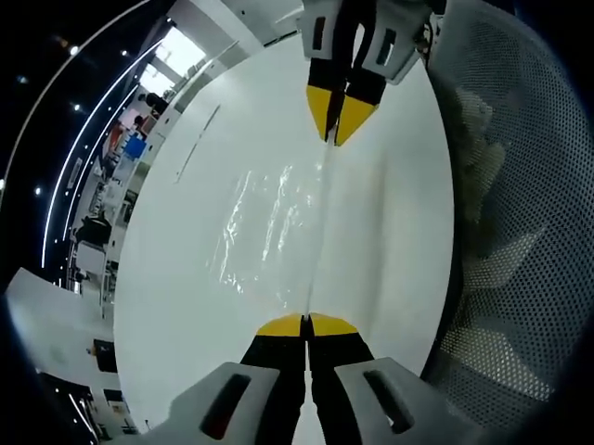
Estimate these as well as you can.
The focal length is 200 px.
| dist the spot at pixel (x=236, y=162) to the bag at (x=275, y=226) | 168 millimeters |
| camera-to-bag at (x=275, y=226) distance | 231 millimeters |
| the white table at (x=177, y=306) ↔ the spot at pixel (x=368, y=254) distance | 333 millimeters |
